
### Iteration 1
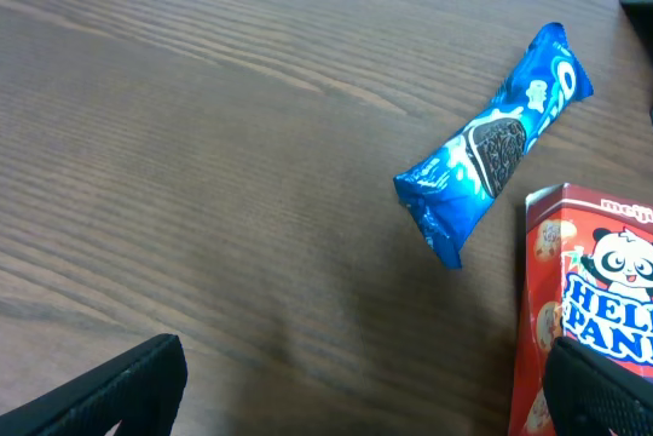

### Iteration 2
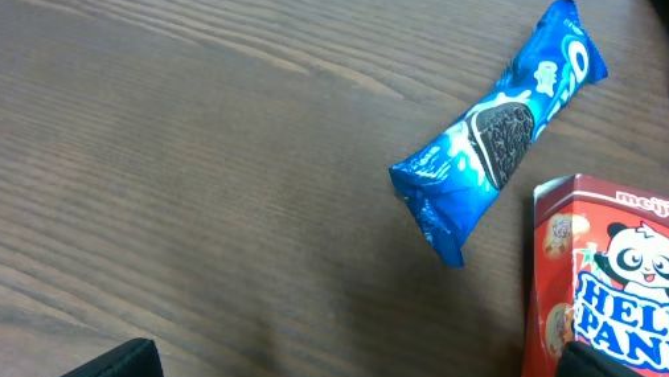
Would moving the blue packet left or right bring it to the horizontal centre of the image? left
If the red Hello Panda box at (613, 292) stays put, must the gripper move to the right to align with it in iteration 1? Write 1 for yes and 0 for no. 1
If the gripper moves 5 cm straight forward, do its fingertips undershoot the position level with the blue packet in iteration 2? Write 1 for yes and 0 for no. 1
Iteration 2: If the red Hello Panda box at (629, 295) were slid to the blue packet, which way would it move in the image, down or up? up
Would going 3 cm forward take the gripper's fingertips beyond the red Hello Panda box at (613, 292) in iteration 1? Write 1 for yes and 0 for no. 0
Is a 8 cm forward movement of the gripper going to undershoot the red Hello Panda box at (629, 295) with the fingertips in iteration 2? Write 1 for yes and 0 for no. 0
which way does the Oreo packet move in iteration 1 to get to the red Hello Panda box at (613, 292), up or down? down
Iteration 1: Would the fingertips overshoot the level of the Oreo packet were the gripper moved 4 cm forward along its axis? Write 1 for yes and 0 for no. 0
